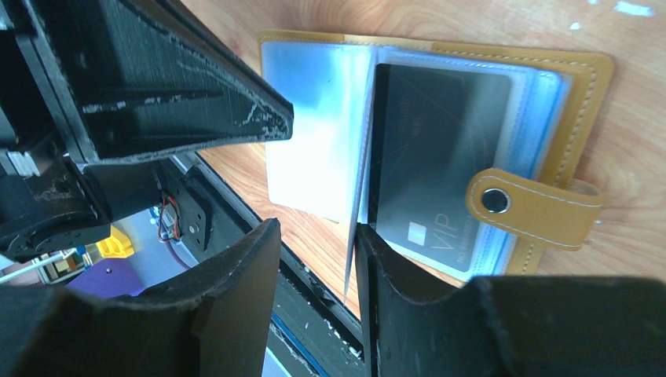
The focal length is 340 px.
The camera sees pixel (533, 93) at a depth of 11cm.
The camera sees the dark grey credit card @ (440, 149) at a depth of 14cm.
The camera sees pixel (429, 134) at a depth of 14cm.
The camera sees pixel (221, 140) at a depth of 15cm.
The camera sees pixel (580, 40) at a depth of 11cm.
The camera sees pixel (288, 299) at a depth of 29cm.
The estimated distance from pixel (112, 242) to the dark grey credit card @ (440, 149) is 67cm.
